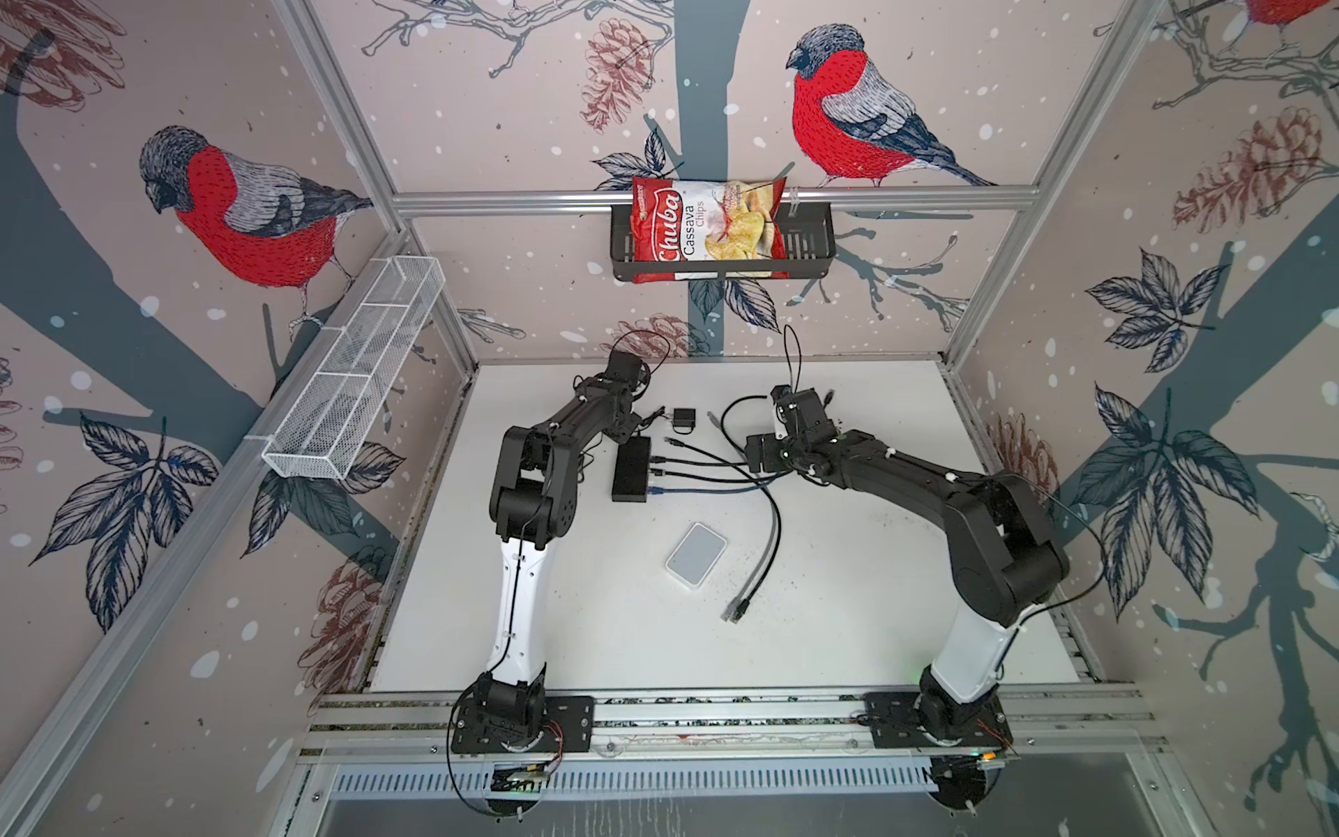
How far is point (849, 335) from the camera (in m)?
1.23
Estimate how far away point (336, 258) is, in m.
0.84
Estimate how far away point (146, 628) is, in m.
0.49
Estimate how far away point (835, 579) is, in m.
0.89
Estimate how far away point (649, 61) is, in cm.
82.8
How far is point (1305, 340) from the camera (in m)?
0.55
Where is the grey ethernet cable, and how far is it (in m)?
(727, 606), 0.856 m
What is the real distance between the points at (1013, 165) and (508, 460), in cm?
100.9
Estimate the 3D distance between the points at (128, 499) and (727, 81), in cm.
96.7
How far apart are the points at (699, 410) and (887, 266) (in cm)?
52.5
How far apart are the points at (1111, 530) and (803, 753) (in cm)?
60.4
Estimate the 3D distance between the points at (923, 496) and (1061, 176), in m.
0.74
